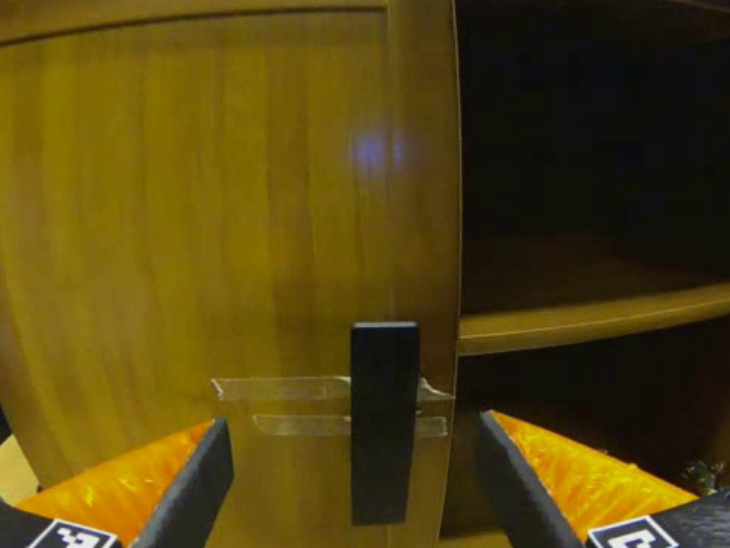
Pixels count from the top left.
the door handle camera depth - 219 mm
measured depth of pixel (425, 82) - 201 mm
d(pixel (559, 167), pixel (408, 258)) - 324 mm
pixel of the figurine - figurine not found
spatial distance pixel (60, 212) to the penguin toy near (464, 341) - can't see any penguin toy
